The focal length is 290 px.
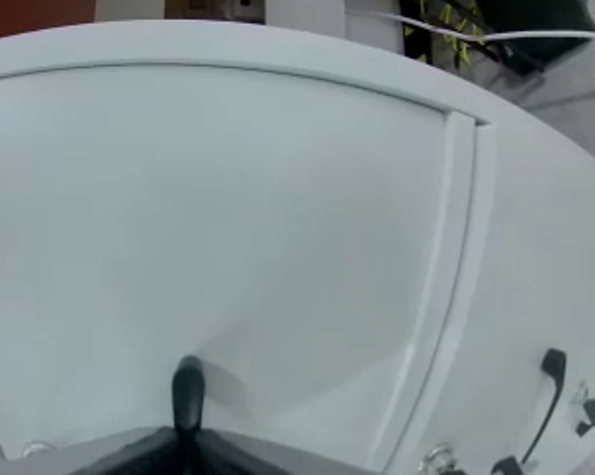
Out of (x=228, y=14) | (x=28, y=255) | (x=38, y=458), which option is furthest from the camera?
(x=228, y=14)

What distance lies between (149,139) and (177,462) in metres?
0.108

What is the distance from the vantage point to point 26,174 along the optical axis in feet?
0.213

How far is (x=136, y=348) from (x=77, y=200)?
0.052 metres

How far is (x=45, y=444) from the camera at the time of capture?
73 mm

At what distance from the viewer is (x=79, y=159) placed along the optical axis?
0.070 m

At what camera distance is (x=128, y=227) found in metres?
0.078

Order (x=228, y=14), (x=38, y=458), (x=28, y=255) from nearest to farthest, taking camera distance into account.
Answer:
1. (x=38, y=458)
2. (x=28, y=255)
3. (x=228, y=14)

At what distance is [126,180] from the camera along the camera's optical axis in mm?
76

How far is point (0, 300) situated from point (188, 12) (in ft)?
2.295

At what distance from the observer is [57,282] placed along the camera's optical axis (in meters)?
0.071

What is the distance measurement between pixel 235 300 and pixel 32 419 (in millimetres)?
97

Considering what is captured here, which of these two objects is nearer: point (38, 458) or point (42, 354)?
point (38, 458)

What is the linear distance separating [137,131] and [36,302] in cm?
6.5

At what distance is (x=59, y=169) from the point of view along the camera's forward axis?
2.70 inches

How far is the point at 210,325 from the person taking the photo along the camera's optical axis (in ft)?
0.293

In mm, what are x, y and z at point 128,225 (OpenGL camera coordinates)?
(-49, 5, -78)

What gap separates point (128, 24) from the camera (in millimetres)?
82

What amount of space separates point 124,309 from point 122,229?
0.026 m

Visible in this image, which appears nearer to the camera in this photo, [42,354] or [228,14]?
[42,354]

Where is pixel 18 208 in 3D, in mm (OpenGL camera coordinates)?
(-83, 13, -65)

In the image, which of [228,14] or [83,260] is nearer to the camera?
[83,260]

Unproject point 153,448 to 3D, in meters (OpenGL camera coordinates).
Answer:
(-0.042, -0.069, -0.073)
